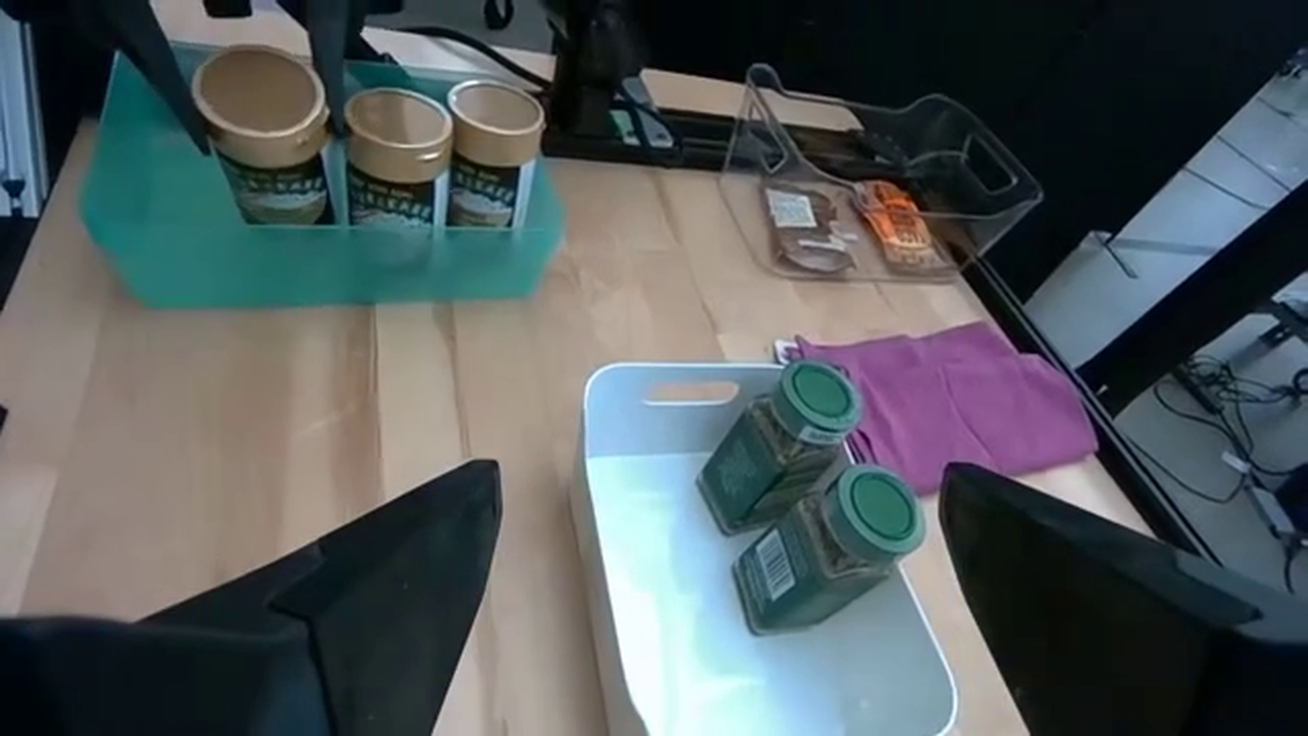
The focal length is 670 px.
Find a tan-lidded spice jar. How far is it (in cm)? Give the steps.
Location: (401, 131)
Edge pixels: (399, 88), (399, 227)
Size in pixels = 227 − 88 = 139 px
True size ≈ 7.7 cm
Distance from the camera = focal length × true size ÷ size in pixels = 670 × 7.7 ÷ 139 = 37.1 cm
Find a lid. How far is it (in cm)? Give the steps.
Location: (873, 512)
Edge pixels: (850, 467), (895, 557)
Size in pixels = √((895 − 850)² + (557 − 467)²) = 101 px
True size ≈ 4.2 cm
Distance from the camera = focal length × true size ÷ size in pixels = 670 × 4.2 ÷ 101 = 27.9 cm
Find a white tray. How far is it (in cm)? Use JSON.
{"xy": [702, 677], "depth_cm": 33.1}
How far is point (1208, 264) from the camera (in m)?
1.491
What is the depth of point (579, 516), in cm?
34.2
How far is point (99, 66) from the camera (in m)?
0.443
